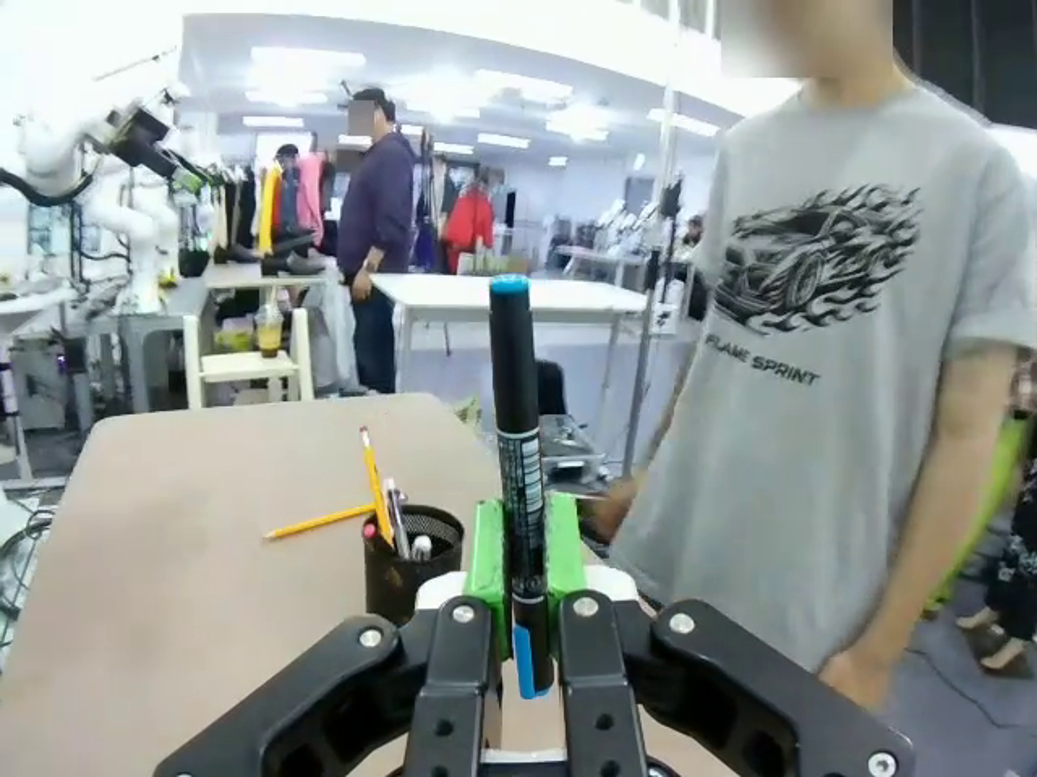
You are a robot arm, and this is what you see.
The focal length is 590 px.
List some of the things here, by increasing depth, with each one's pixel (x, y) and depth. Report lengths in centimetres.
- black mesh pen holder: [392, 581], 42.4 cm
- white table: [17, 313], 161.1 cm
- white chair: [294, 366], 180.7 cm
- white table: [418, 297], 202.8 cm
- white table: [229, 275], 211.5 cm
- yellow garment: [269, 185], 364.2 cm
- red jacket: [472, 217], 535.4 cm
- white table: [577, 254], 562.8 cm

